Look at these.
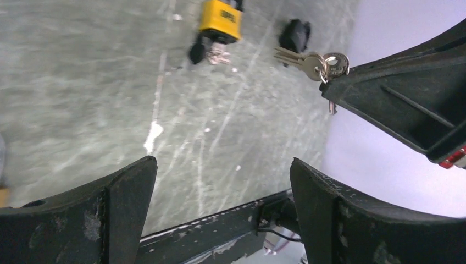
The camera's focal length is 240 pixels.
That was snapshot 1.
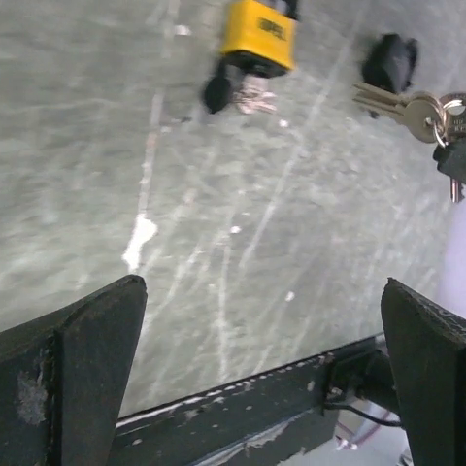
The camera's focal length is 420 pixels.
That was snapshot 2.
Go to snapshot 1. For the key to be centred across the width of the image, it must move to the left.
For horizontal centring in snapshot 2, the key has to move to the left.
